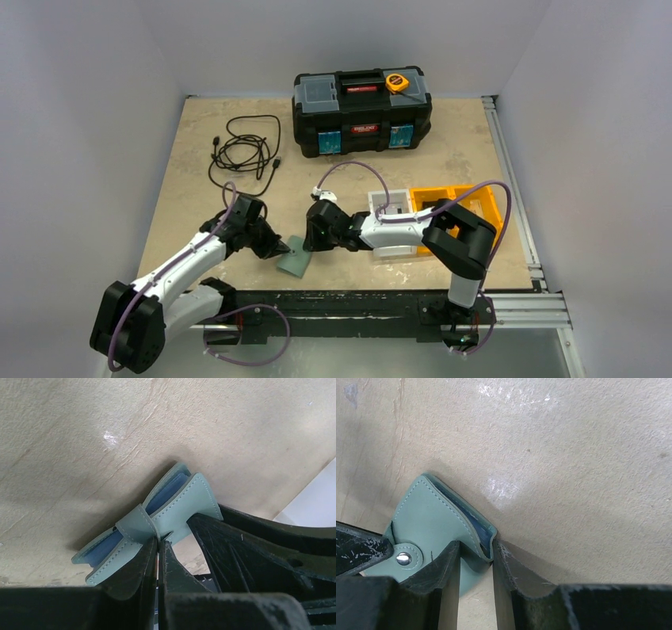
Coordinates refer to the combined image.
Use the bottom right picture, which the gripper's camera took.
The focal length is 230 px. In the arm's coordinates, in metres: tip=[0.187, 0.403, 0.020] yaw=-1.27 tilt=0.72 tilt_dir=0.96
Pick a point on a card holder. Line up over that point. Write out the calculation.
Card holder: at (427, 514)
Going straight down, the gripper lands at: (477, 547)
Gap right in the image ≈ -0.033 m
Gap up in the image ≈ 0.020 m
Image right, in the arm's axes = (cos(yaw), sin(yaw)) = (cos(-1.27), sin(-1.27)) = (0.296, -0.955)
Image up, in the arm's axes = (-sin(yaw), cos(yaw)) = (0.955, 0.296)
Move = gap right * image right + gap up * image up = -0.033 * (0.296, -0.955) + 0.020 * (0.955, 0.296) = (0.009, 0.037) m
New position = tip + move = (0.187, 0.403) + (0.009, 0.037) = (0.196, 0.440) m
Distance to move = sqrt(0.009^2 + 0.037^2) = 0.038 m
Lined up before moving (within 0.02 m)? 0.038 >= 0.02, so no
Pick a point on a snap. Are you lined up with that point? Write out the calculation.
Snap: at (404, 559)
Going straight down, the gripper lands at: (477, 547)
Gap right in the image ≈ -0.049 m
Gap up in the image ≈ -0.013 m
Image right, in the arm's axes = (cos(yaw), sin(yaw)) = (cos(-1.27), sin(-1.27)) = (0.296, -0.955)
Image up, in the arm's axes = (-sin(yaw), cos(yaw)) = (0.955, 0.296)
Move = gap right * image right + gap up * image up = -0.049 * (0.296, -0.955) + (-0.013) * (0.955, 0.296) = (-0.027, 0.043) m
New position = tip + move = (0.187, 0.403) + (-0.027, 0.043) = (0.160, 0.446) m
Distance to move = sqrt((-0.027)^2 + 0.043^2) = 0.051 m
Lined up (within 0.02 m)? 0.051 >= 0.02, so no
